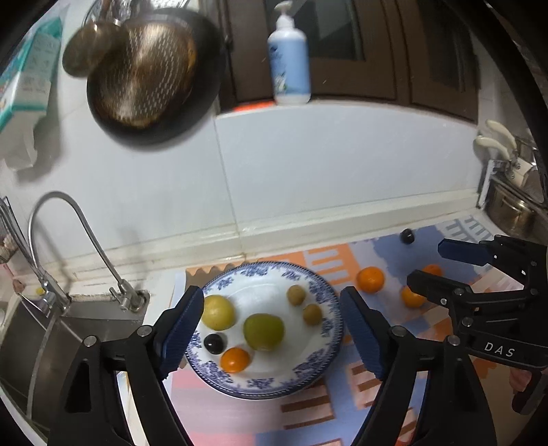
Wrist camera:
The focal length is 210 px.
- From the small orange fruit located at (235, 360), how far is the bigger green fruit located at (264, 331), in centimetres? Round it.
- 5 cm or so.
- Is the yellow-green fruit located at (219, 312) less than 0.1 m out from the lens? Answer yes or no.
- No
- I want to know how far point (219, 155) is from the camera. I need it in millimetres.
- Depth: 296 mm.
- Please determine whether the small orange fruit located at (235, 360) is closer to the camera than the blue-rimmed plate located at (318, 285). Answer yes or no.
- Yes
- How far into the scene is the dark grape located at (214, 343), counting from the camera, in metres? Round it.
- Roughly 0.22 m.
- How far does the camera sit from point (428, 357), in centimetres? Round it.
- I'd estimate 5 cm.
